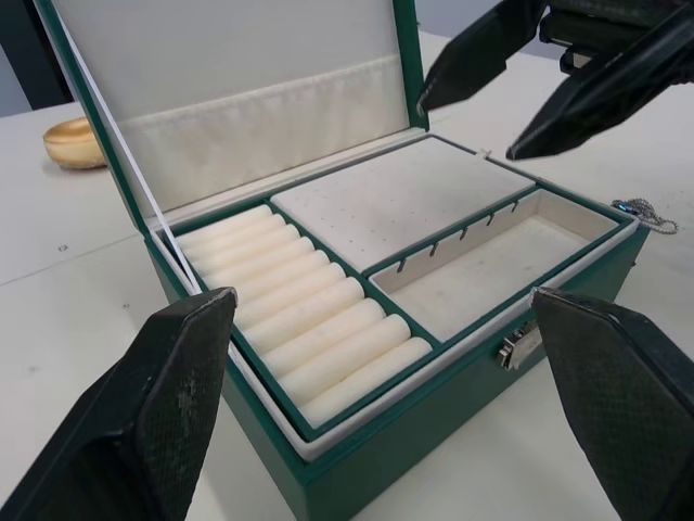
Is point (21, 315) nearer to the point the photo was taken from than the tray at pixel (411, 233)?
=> No
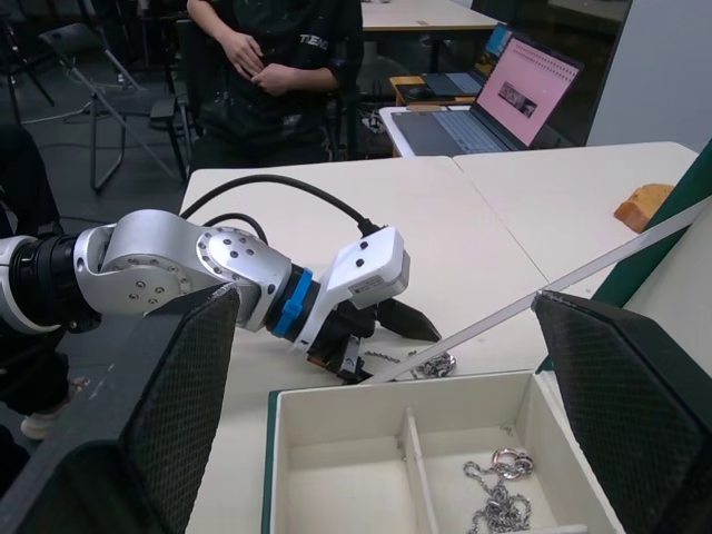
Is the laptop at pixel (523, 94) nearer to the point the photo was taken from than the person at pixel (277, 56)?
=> Yes
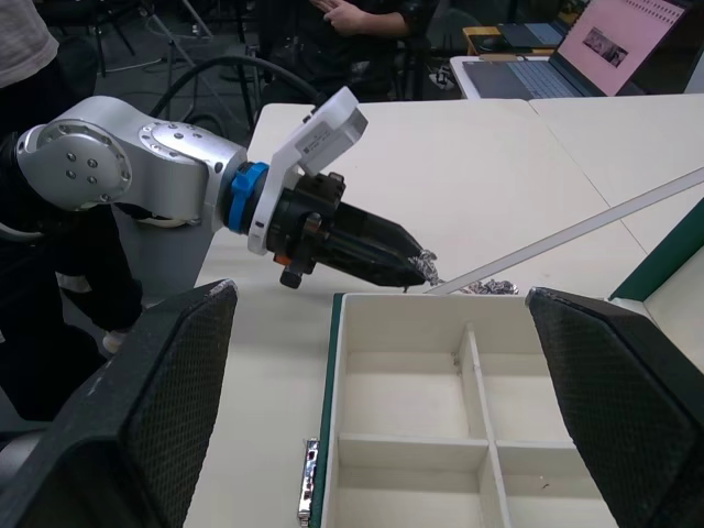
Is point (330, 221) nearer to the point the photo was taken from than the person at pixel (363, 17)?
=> Yes
